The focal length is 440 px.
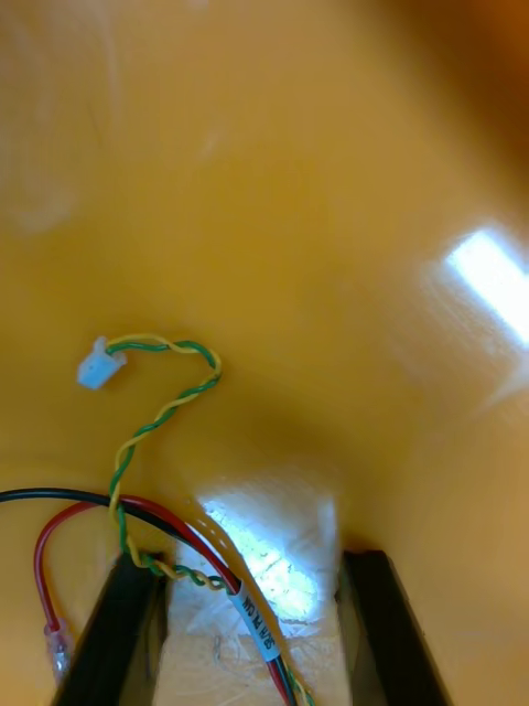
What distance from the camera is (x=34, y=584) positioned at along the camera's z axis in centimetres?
10.5

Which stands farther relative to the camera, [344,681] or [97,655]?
[344,681]

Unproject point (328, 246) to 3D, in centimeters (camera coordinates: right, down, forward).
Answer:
(1.3, -1.8, 7.6)

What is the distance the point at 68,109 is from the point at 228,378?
0.174ft

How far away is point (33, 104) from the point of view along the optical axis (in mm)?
68

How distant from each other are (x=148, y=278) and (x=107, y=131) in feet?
0.080

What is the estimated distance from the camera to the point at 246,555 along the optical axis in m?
0.101

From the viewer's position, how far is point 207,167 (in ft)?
0.234

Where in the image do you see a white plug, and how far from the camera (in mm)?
(99, 365), 82 mm

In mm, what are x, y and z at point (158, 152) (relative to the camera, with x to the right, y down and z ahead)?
(-16, -33, 71)

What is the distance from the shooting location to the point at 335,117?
0.225ft

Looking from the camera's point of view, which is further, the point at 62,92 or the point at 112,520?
the point at 112,520

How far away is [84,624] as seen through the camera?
110 millimetres

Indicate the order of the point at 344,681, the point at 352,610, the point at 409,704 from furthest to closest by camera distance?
the point at 344,681 → the point at 352,610 → the point at 409,704

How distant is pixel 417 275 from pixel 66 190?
6.2 cm

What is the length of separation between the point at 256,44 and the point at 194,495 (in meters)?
0.085

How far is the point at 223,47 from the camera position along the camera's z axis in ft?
0.215

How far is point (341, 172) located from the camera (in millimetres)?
72
